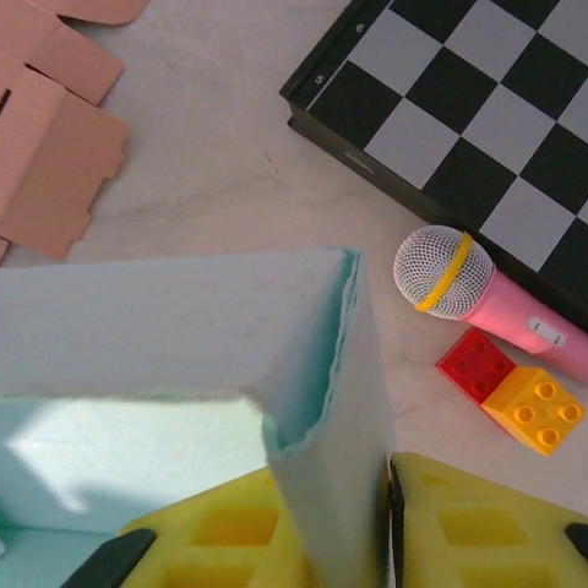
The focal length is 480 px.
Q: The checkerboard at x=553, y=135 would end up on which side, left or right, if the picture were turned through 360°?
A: right
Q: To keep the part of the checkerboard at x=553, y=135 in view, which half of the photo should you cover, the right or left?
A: left
